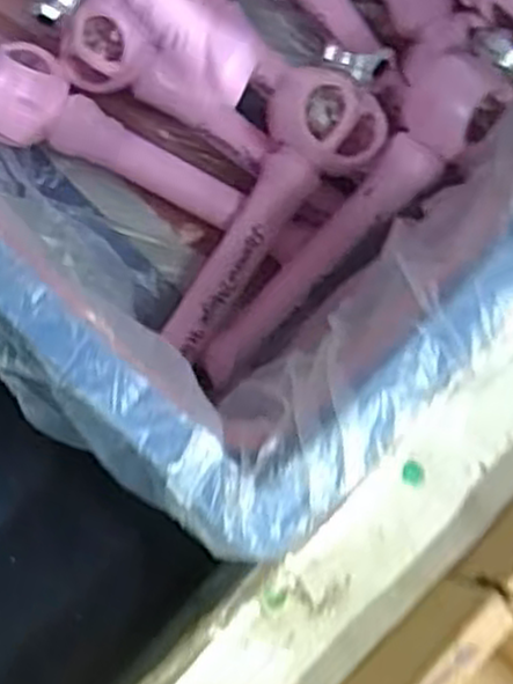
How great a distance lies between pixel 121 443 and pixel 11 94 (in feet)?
1.437

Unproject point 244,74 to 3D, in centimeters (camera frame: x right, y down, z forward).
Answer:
(-0.8, -16.8, 54.6)

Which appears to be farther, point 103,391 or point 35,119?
point 35,119

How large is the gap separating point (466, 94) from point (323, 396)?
0.406 m

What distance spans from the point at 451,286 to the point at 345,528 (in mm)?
114

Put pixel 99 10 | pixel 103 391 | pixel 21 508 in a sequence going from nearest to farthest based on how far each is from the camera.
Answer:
1. pixel 103 391
2. pixel 21 508
3. pixel 99 10

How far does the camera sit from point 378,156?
0.752 meters

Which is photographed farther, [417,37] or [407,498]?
[417,37]

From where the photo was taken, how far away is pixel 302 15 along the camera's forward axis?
2.685ft

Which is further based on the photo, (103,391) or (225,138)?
(225,138)

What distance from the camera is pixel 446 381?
392 millimetres

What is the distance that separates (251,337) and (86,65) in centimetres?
27.6

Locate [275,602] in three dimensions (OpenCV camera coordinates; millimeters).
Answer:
(6, 109, 381)

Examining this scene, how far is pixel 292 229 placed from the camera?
30.30 inches

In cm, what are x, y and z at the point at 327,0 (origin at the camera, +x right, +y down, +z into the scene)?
(6.2, -31.3, 80.5)

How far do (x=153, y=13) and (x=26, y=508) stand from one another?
308mm

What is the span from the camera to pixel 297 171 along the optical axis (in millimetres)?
726

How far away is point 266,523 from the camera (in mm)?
363

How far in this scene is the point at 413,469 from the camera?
1.327ft

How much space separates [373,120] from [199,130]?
149 mm

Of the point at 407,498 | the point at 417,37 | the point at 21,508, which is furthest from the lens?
the point at 417,37

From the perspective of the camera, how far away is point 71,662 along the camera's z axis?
48.4cm

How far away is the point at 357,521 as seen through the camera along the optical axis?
1.280 feet
